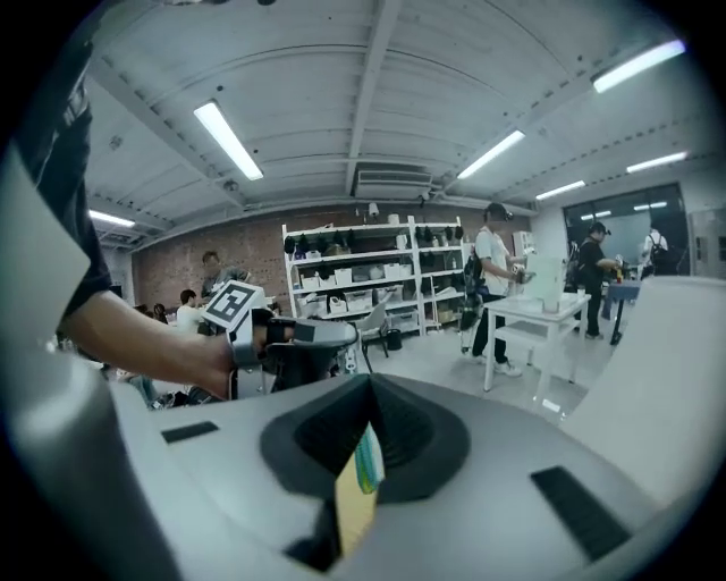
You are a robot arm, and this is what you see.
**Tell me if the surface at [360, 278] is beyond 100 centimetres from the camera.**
Yes.

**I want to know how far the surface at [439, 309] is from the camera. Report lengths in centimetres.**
319.4 centimetres.

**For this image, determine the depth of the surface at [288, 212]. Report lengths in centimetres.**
303.0 centimetres.

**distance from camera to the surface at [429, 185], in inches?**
111.5 inches.

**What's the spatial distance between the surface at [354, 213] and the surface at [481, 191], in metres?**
3.356 metres.

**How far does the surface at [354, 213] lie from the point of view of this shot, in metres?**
3.234 metres.

